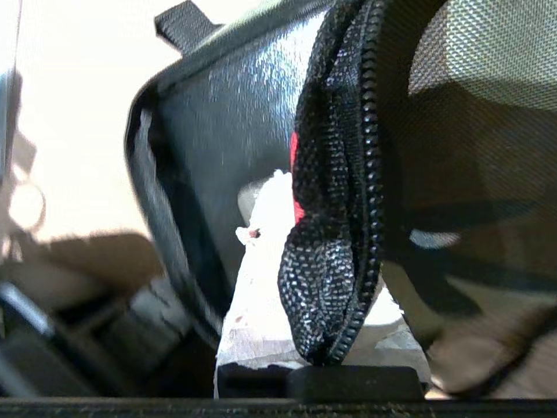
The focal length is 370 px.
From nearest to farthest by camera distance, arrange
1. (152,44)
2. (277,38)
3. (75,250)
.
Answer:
1. (277,38)
2. (152,44)
3. (75,250)

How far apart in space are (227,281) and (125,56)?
1.064 feet

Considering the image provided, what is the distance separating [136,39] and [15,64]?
0.170 m

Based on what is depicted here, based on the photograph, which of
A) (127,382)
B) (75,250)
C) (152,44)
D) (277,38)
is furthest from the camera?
(75,250)

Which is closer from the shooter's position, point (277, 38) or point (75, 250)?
point (277, 38)

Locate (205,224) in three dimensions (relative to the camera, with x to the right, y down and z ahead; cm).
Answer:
(-4.5, 1.0, 22.7)

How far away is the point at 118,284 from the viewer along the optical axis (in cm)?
50.1

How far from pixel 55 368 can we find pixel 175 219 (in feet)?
0.410

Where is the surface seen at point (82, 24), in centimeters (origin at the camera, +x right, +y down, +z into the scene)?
(-23.4, -22.1, 43.7)

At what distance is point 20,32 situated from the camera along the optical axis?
0.436 metres

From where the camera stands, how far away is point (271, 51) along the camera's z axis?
0.612ft

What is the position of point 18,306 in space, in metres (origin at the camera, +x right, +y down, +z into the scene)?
(-0.183, 0.069, 0.256)

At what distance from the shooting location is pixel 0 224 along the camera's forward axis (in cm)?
54.1

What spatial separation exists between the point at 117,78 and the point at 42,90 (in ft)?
0.416

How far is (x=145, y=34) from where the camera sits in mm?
406

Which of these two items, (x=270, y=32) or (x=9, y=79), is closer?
(x=270, y=32)

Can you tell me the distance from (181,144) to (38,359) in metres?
0.164

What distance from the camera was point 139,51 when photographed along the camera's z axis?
1.352 ft

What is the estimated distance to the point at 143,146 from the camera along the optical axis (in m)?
0.219

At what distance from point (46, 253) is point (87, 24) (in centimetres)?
32.6

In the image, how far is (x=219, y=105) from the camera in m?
0.205

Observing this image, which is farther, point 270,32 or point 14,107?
point 14,107

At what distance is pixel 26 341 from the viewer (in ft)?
0.777
